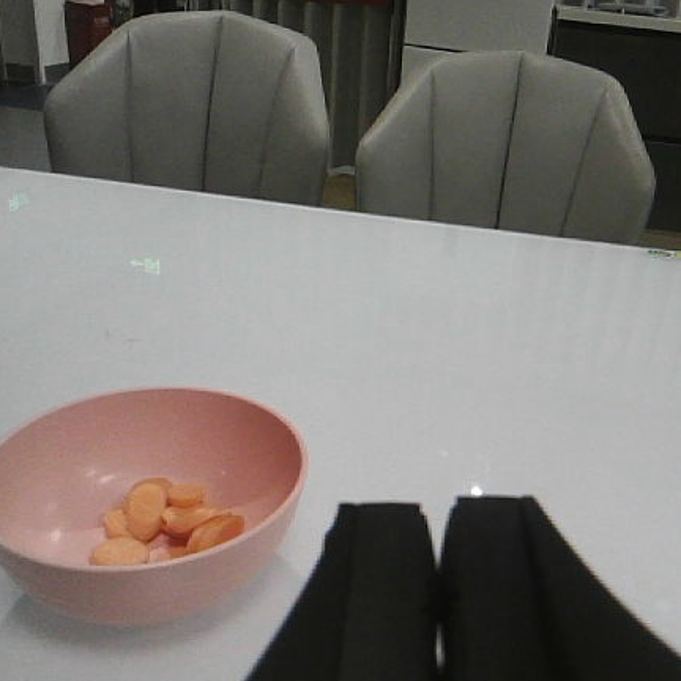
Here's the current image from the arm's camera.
How far across, left or right, is the pink bowl at (65, 467) from the jaws (mm)?
=> left by 168 millimeters
Report the depth value at the pink bowl at (65, 467). Use mm.
=> 360 millimeters
